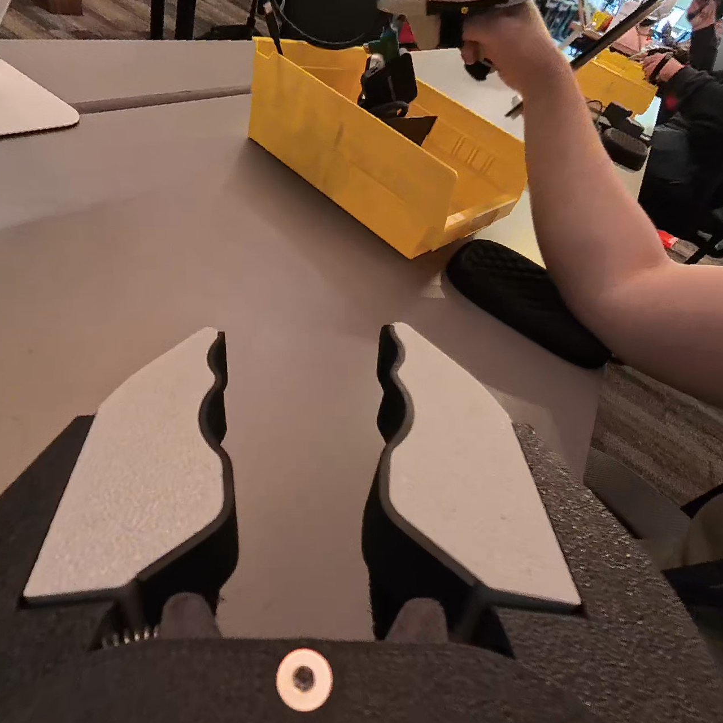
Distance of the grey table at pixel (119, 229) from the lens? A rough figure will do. Roughly 35 cm.
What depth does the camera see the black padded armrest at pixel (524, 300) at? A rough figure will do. Roughly 48 cm.
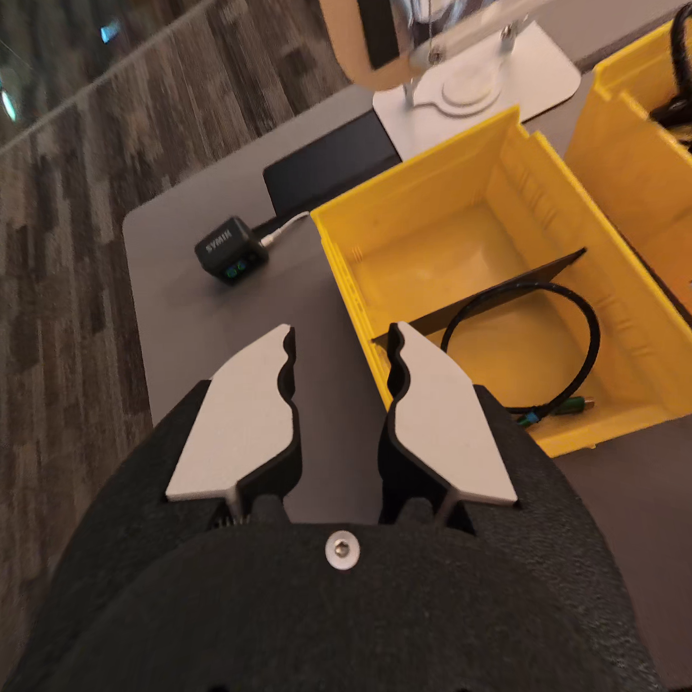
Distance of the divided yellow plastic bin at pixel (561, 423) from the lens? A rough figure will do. Roughly 28 cm.
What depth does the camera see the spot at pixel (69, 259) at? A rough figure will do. Roughly 166 cm.
